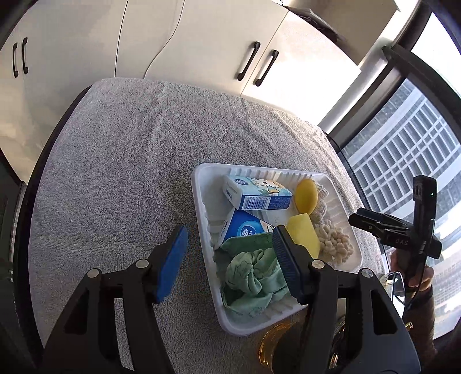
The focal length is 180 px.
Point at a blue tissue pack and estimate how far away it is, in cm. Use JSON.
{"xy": [248, 194], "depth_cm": 18.9}
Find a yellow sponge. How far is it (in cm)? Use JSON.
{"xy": [300, 227], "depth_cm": 19.5}
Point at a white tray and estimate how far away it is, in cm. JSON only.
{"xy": [213, 206], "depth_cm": 21.9}
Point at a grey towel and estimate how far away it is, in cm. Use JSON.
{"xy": [114, 190], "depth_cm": 17.8}
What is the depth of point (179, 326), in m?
0.128
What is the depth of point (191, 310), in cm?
14.2
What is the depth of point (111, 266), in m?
0.135
